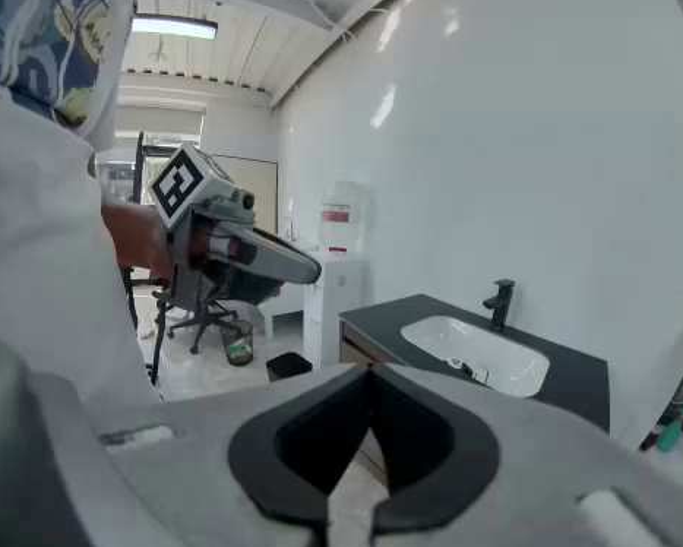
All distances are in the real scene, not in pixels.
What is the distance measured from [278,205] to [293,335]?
1.724m

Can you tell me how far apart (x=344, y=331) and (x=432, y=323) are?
33.2 cm

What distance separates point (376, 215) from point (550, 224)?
88.1 centimetres

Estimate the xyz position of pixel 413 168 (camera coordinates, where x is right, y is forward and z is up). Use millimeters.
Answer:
(347, 978, 517)

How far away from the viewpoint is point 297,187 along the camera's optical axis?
7.268ft

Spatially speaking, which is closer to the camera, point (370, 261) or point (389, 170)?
point (389, 170)

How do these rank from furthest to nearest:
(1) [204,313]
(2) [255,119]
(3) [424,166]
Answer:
(2) [255,119]
(1) [204,313]
(3) [424,166]

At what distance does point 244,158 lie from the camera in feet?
9.018

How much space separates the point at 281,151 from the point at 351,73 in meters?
1.592

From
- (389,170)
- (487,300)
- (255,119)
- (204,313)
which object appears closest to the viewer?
(487,300)

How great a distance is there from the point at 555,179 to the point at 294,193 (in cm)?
224.1

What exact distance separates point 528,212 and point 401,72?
1059 mm

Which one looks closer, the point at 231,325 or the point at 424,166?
the point at 424,166

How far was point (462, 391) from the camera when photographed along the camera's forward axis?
7.3cm

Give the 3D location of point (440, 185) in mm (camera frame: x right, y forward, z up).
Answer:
(435, 863, 390)

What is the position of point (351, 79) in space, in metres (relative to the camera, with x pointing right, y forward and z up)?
(0.035, 1.315, 1.458)

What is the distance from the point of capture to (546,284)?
0.556 m

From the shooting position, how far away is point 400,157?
3.412 feet

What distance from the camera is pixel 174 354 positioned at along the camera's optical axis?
1477mm

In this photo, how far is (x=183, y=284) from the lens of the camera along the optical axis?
8.10 inches

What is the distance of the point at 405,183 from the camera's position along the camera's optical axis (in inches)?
40.57

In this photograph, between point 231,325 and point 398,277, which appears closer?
point 398,277

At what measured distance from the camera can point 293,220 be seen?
7.739 ft
